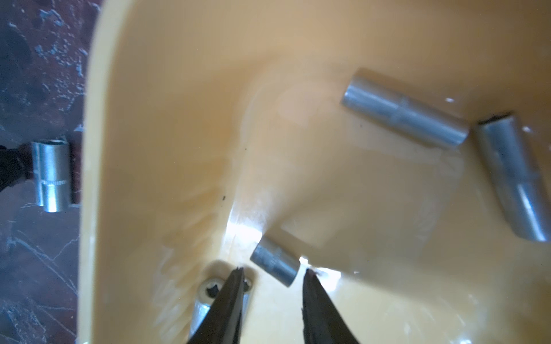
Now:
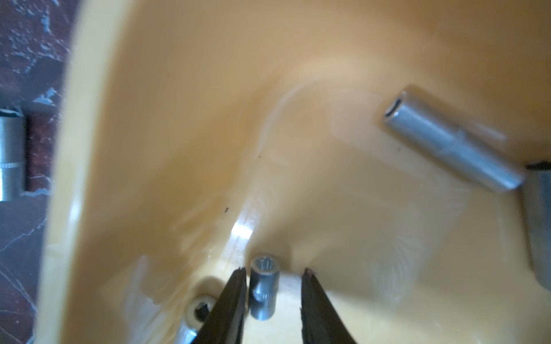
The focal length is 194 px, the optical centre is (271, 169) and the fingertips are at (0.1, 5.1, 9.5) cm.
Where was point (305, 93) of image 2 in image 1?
[276, 90]
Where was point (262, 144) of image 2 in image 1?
[245, 138]
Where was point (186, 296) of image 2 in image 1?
[197, 279]
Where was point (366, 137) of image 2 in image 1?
[334, 120]
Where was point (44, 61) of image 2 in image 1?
[79, 98]
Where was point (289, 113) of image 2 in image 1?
[265, 109]
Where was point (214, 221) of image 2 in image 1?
[213, 209]
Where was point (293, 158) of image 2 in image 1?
[274, 147]
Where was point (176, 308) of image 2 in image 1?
[190, 290]
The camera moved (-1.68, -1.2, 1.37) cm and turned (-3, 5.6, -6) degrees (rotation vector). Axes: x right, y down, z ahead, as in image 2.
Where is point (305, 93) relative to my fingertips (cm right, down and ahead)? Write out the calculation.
Same point in image 1: (276, 90)
Lens distortion: small
Without the rotation = (276, 90) rotated by (3, -5.6, 6) degrees = (266, 78)
Disparity in x = 266 - 305 = -39 px
Pixels from centre = 266 - 271 = -5 px
Depth = (focal length * move right - pixels from centre * move ahead) / disparity = (194 * (-1.68) - (-5) * 1.37) / (-39) = (-325.92 - (-6.85)) / (-39) = -319.07 / (-39) = 8.2 cm
Right of the camera ~ 1.5 cm
Down from the camera ~ -3.0 cm
From the fingertips = (right, down, depth) - fingertips = (1.5, -3.0, 8.2) - (0.1, 5.1, 9.5) = (1.4, -8.1, -1.3) cm
Between the fingers? no
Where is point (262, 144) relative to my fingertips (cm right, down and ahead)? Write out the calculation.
Same point in image 1: (245, 138)
Lens distortion: small
Without the rotation = (245, 138) rotated by (3, -5.6, 6) degrees = (229, 123)
Disparity in x = 229 - 262 = -33 px
Pixels from centre = 229 - 271 = -42 px
Depth = (focal length * move right - pixels from centre * move ahead) / disparity = (194 * (-1.68) - (-42) * 1.37) / (-33) = (-325.92 - (-57.54)) / (-33) = -268.38 / (-33) = 8.1 cm
Right of the camera = (x - centre x) * depth / focal length = (262 - 271) * 8.1 / 194 = -0.4 cm
Down from the camera = (y - centre y) * depth / focal length = (144 - 169) * 8.1 / 194 = -1.0 cm
From the fingertips = (right, down, depth) - fingertips = (-0.4, -1.0, 8.1) - (0.1, 5.1, 9.5) = (-0.5, -6.1, -1.4) cm
Between the fingers? no
